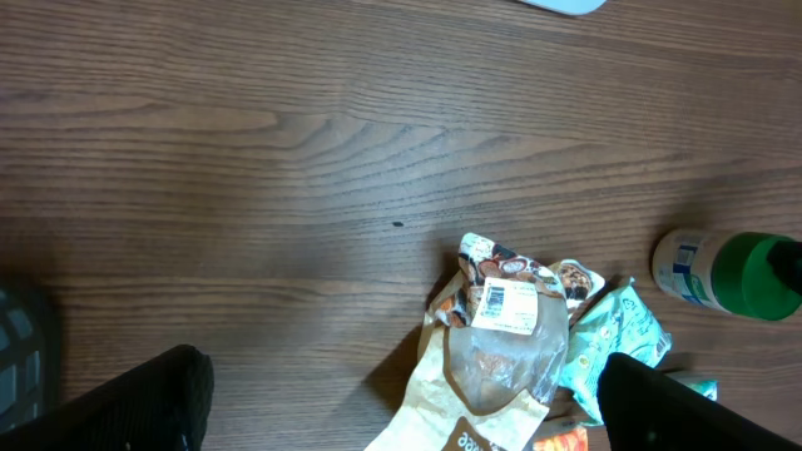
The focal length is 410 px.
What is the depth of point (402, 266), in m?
0.327
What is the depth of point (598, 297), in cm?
36.8
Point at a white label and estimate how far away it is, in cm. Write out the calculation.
Pixel: (508, 298)
Opposite edges: (502, 330), (510, 279)
Span in the image = sqrt((510 - 502)**2 + (330 - 279)**2) = 52 px
True span ~ 3.8 cm
Depth = focal length * true span / span in the image = 410 * 3.8 / 52 = 30.0 cm
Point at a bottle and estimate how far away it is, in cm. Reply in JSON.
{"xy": [733, 274], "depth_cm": 30.2}
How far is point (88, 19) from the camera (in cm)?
27.1
